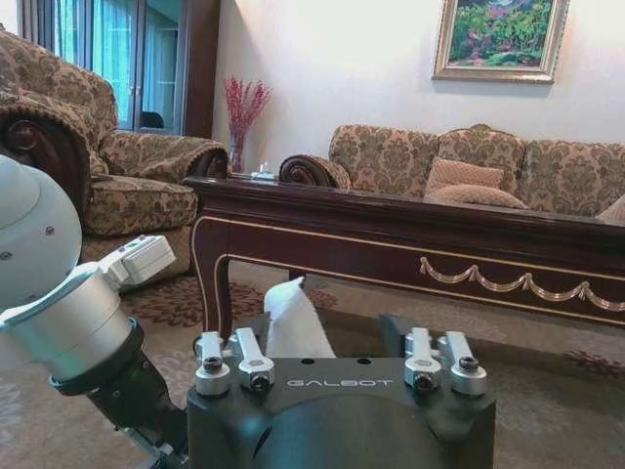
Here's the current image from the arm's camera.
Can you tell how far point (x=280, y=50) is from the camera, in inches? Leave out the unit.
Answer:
123.2
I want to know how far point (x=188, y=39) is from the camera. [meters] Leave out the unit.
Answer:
2.927
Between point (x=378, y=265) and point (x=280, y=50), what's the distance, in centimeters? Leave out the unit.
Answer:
275.5
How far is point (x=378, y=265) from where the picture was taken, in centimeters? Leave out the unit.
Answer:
92.1
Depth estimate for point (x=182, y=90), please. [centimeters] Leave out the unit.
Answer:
298.7
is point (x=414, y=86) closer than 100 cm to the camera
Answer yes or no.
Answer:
no
